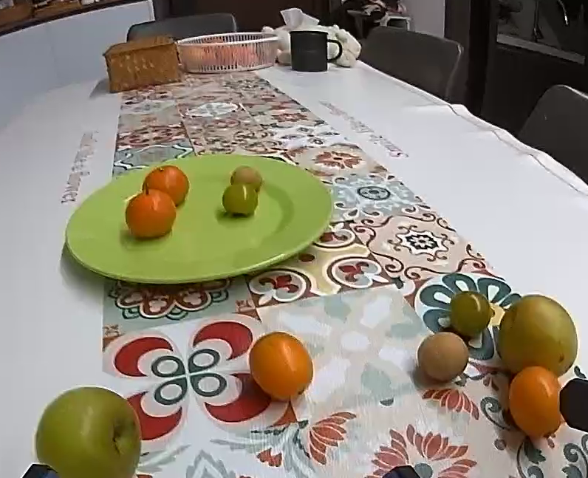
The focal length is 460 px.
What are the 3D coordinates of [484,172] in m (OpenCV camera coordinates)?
(0.229, -0.090, 0.515)

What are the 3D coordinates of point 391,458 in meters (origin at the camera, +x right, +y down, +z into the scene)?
(0.049, 0.101, 0.195)

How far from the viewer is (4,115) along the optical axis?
1.743 meters

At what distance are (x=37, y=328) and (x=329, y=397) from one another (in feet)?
0.656

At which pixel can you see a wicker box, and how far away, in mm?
[143, 63], 913 mm

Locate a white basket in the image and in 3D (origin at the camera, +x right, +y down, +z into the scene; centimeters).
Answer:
(228, 50), at (-13.3, -44.7, 99.5)

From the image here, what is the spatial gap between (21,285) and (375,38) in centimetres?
106.9

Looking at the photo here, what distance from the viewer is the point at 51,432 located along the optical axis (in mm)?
152

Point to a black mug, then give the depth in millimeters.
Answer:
(309,50), 988 millimeters

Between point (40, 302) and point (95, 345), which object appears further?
point (40, 302)

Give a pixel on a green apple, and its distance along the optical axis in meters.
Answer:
(88,431), 0.155 meters

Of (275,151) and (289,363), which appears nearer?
(289,363)

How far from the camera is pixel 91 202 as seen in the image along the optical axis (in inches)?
15.22

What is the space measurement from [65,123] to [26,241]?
0.453 m

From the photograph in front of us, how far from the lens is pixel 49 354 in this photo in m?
0.247

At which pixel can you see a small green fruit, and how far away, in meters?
(470,312), 0.261 meters

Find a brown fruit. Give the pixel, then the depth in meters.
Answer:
(442, 357), 0.228 meters

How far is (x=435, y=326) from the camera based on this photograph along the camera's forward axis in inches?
10.89

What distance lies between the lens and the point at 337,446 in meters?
0.201

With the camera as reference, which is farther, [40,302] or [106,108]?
[106,108]

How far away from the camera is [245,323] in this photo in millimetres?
274

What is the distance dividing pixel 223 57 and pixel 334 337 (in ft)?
2.960

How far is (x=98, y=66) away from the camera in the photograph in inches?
71.50
